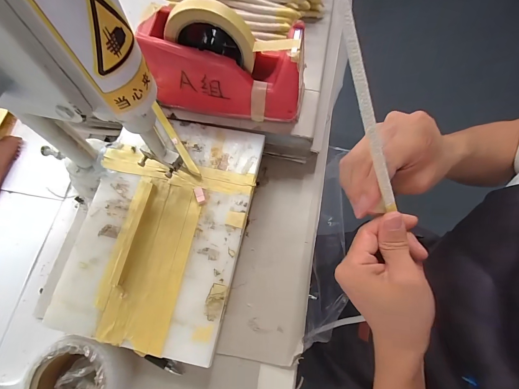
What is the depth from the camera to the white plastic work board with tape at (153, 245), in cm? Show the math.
Opposite edges: (201, 125), (142, 356)
Actual size across the view ≈ 30.0 cm
Size in the image = √((201 − 142)² + (356 − 125)²) = 238 px
Focal length ≈ 270 px
Distance from the camera = focal length × actual size ÷ size in the image = 270 × 30.0 ÷ 238 = 34.0 cm
